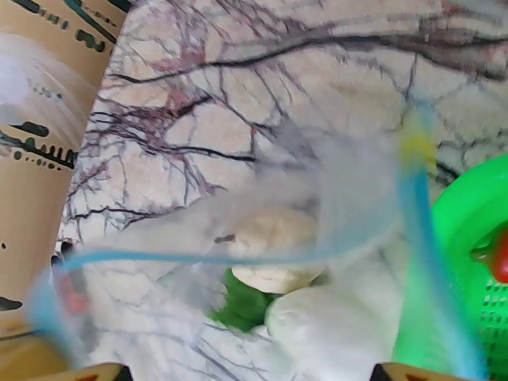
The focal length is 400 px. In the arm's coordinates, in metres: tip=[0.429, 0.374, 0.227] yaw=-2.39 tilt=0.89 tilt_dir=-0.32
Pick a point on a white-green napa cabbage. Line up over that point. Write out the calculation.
White-green napa cabbage: pixel (327, 314)
Going straight down, the gripper lands at: (408, 291)
Gap right in the image ~ -0.061 m
Gap up in the image ~ -0.014 m
Image right, in the arm's axes = (cos(yaw), sin(yaw)) = (cos(-2.39), sin(-2.39)) = (-0.731, -0.683)
Image up, in the arm's axes = (-sin(yaw), cos(yaw)) = (0.683, -0.731)
Move = gap right * image right + gap up * image up = -0.061 * (-0.731, -0.683) + (-0.014) * (0.683, -0.731) = (0.035, 0.052) m
New position = tip + move = (0.429, 0.374) + (0.035, 0.052) = (0.464, 0.426) m
Length of the move = sqrt(0.035**2 + 0.052**2) = 0.063 m
Lined up already (within 0.02 m)? 0.063 >= 0.02, so no
